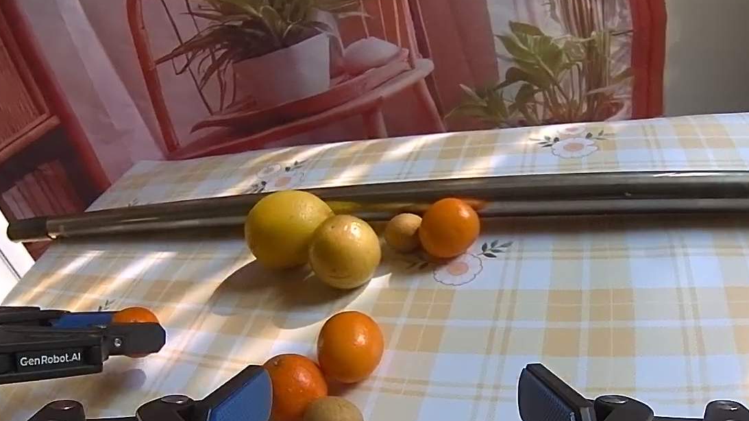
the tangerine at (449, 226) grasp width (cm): 3.9
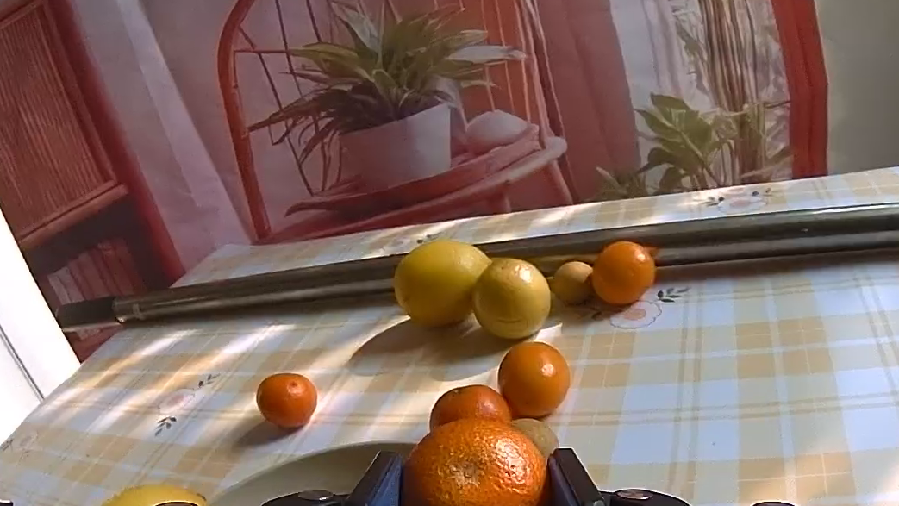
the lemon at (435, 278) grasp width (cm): 4.9
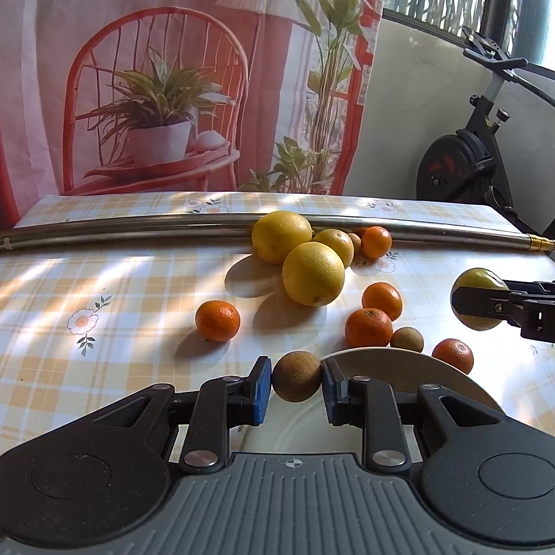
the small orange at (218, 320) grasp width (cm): 3.4
